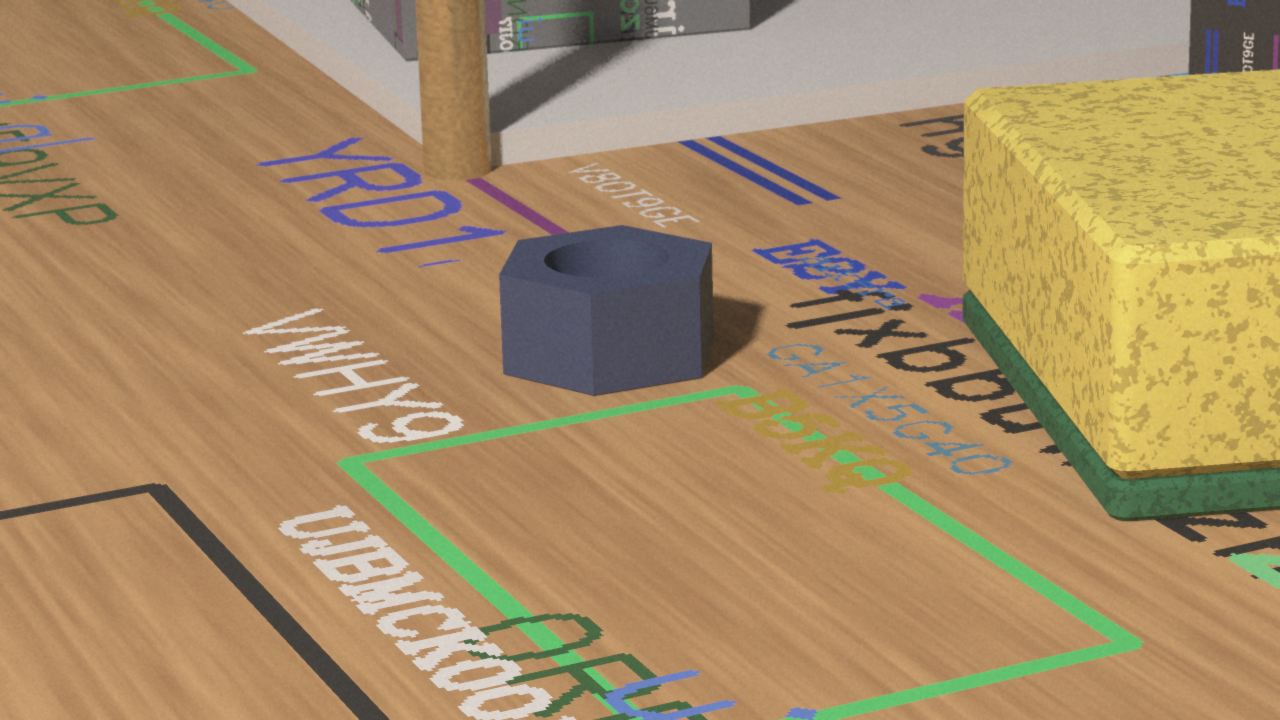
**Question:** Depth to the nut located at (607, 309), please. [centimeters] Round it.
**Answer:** 51 cm.

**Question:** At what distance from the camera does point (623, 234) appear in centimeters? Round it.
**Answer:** 54 cm.

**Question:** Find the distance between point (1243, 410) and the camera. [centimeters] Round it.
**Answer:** 46 cm.

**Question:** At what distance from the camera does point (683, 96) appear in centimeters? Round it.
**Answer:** 66 cm.

